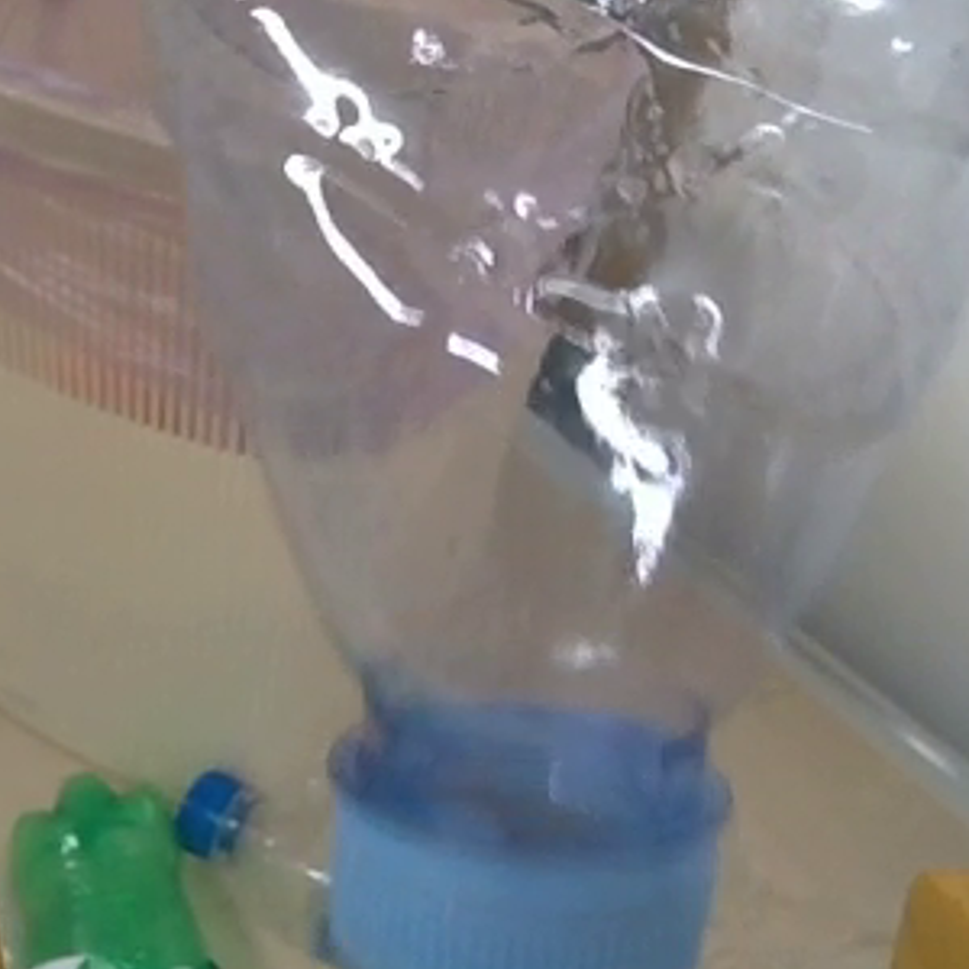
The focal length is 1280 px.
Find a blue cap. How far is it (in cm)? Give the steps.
Position in the image: (221, 802)
Edge pixels: (191, 850), (231, 776)
Span in pixels = sqrt((231 - 191)^2 + (850 - 776)^2) = 84 px
Real span ≈ 3.1 cm
Depth = focal length * real span / span in pixels = 1280 * 3.1 / 84 = 47.2 cm
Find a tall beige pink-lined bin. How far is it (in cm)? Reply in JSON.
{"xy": [140, 625], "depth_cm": 48.1}
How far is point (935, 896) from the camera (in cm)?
8.7
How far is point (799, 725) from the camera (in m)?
0.641
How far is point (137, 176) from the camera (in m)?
0.361
